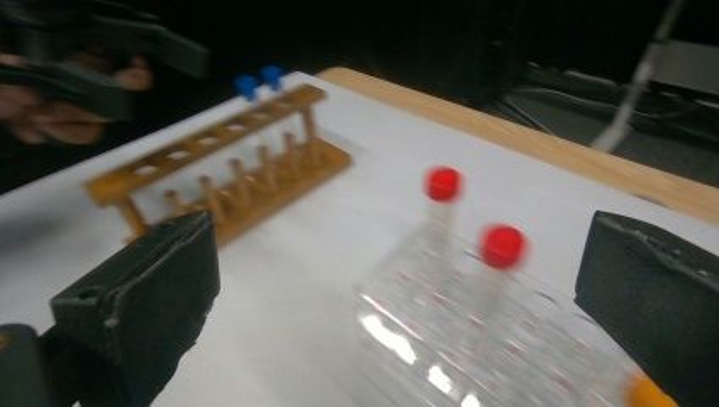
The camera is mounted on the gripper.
Locate any red caps and estimate the distance from the camera (mm). (441, 185), 207 millimetres
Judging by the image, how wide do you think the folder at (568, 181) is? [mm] I don't see any folder in this image.
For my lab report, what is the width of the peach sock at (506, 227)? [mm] I don't see a peach sock.
